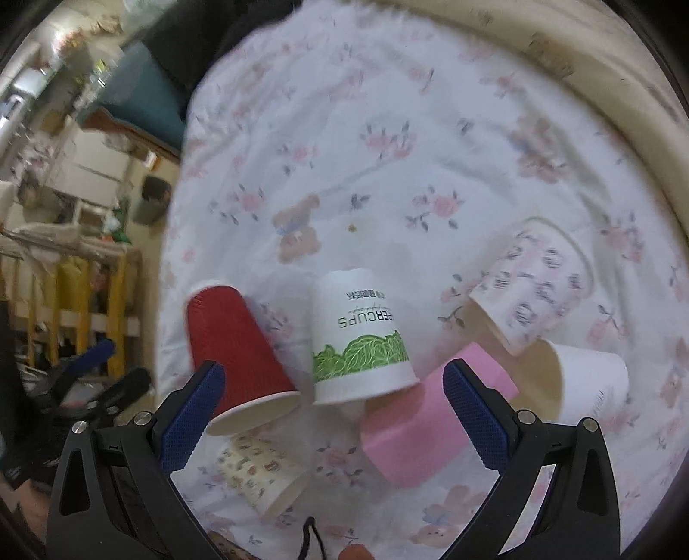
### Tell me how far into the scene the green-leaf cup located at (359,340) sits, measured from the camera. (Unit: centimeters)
roughly 15.0 centimeters

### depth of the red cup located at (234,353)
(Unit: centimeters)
roughly 18.7 centimeters

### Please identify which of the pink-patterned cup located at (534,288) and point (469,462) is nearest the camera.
the pink-patterned cup located at (534,288)

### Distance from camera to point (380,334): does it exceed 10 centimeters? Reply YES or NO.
YES

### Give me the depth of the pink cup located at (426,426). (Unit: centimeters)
roughly 13.3 centimeters

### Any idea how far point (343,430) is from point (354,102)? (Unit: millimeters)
roughly 328 millimeters

